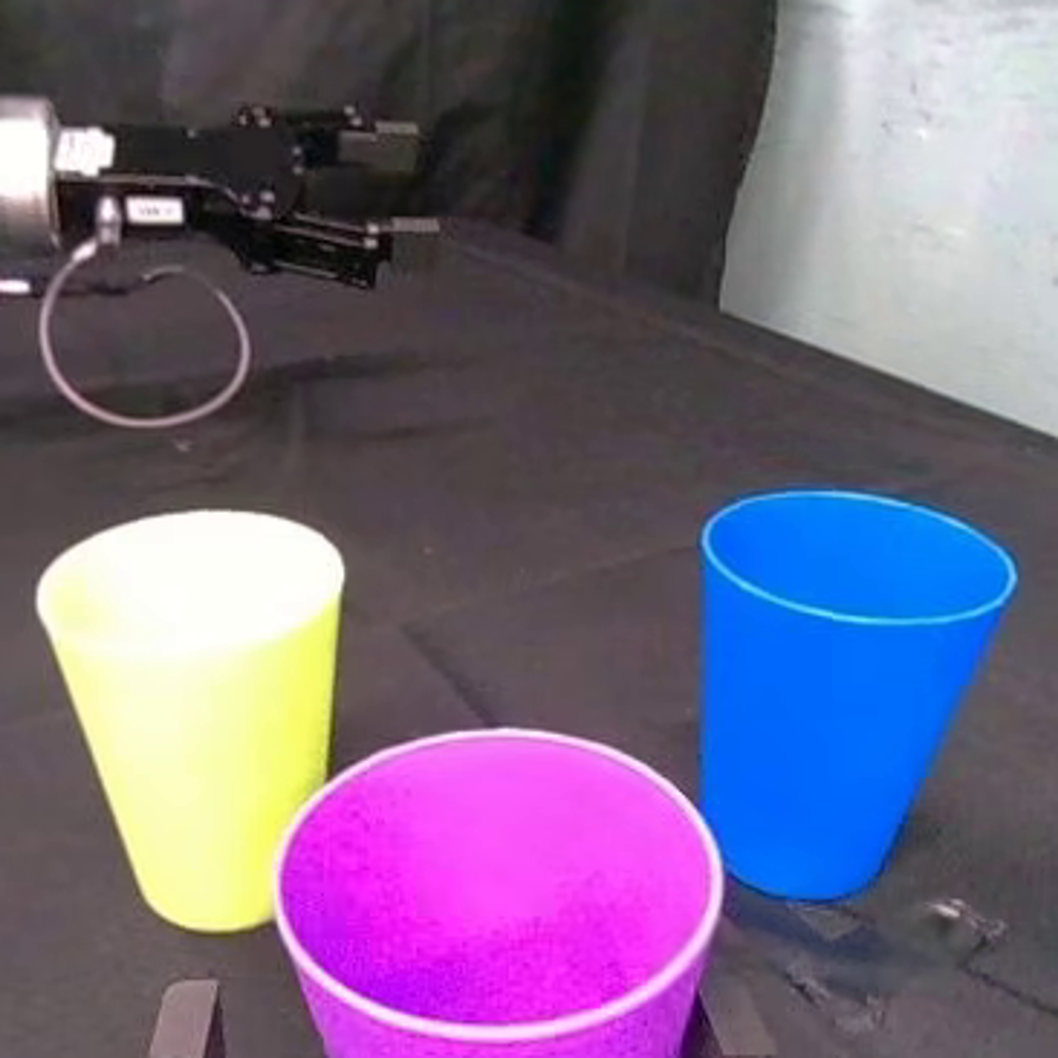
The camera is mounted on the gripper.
For the blue cup @ 848,686, the width is 5.4 cm.
Weighing the blue cup @ 848,686 against the purple cup @ 501,990 for camera distance, the nearer is the purple cup.
The span of the blue cup @ 848,686 along its longest direction is 9.4 cm.
A string stretched from the purple cup @ 501,990 to the yellow-green cup @ 200,703 would measure 7.7 cm.
